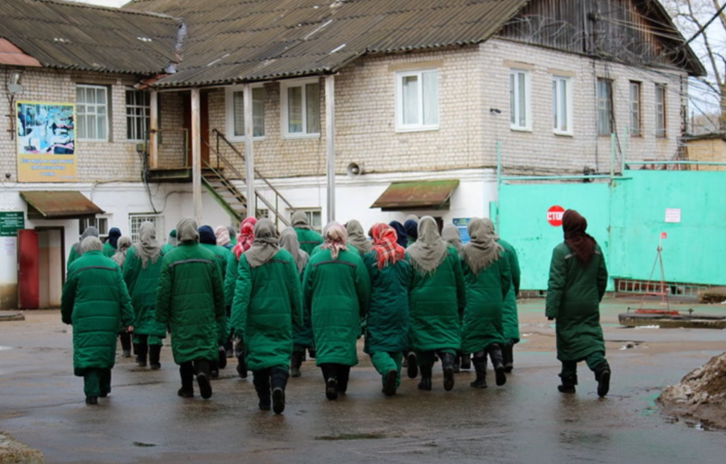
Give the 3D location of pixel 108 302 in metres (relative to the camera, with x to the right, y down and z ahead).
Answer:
(-2.51, 0.69, 12.43)

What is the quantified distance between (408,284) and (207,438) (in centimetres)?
343

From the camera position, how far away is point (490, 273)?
13.2 m

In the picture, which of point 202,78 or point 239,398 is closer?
point 239,398

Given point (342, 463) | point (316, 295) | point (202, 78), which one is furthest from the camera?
point (202, 78)

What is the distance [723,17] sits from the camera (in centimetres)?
4316

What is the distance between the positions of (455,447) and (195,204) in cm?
2101

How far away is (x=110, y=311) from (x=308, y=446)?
3745 mm

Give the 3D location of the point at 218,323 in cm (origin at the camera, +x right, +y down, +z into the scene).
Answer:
(-160, 101, 1400)

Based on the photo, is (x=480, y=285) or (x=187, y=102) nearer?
(x=480, y=285)

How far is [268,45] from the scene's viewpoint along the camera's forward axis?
30.3m

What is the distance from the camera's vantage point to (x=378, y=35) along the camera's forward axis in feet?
93.3

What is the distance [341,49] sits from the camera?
92.6ft

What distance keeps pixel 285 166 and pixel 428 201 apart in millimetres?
4724

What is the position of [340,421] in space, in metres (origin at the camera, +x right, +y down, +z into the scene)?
(-0.19, 1.60, 10.69)

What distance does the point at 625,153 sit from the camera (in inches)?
1077

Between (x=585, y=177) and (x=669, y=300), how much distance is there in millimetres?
2936

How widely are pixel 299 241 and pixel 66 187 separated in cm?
1408

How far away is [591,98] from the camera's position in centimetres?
3074

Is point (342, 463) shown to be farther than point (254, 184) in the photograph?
No

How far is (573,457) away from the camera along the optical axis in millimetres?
8790

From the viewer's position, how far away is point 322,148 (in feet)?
96.6

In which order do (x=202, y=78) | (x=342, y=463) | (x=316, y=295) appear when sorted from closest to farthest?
1. (x=342, y=463)
2. (x=316, y=295)
3. (x=202, y=78)
